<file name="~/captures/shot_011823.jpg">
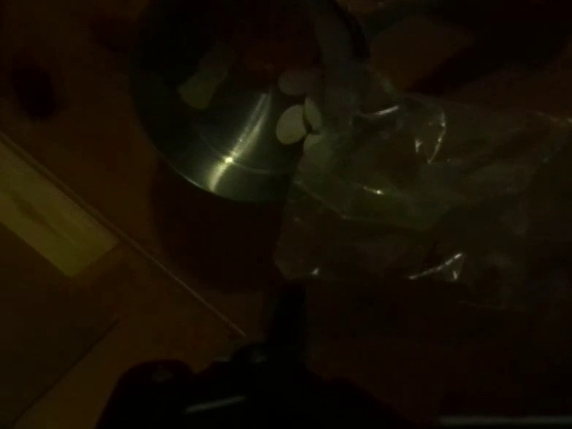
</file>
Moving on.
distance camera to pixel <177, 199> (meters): 0.271
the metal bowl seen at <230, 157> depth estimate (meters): 0.231
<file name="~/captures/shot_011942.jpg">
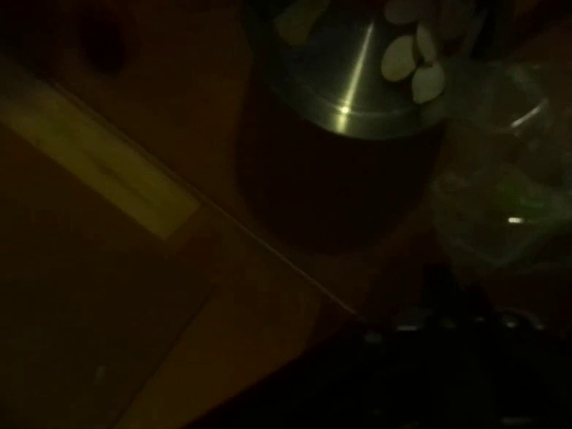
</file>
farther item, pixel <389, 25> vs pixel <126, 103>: pixel <126, 103>
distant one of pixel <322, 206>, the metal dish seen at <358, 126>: pixel <322, 206>
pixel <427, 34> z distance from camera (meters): 0.193
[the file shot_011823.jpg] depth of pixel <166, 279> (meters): 0.284
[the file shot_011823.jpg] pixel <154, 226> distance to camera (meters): 0.279
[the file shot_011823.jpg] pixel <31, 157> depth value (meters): 0.284
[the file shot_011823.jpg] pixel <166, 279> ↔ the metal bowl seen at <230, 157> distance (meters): 0.087
